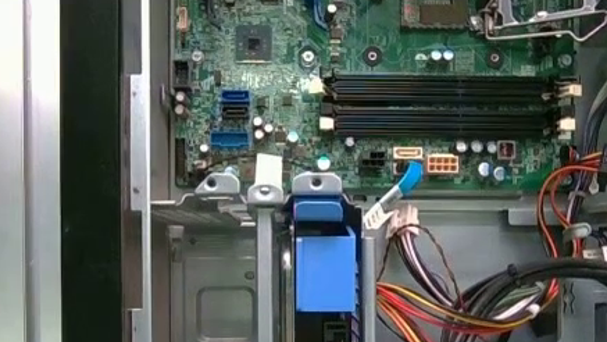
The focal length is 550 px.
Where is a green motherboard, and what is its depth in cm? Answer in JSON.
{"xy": [328, 53], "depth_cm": 32.7}
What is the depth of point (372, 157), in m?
0.317
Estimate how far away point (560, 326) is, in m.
0.292
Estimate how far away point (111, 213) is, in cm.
17.2
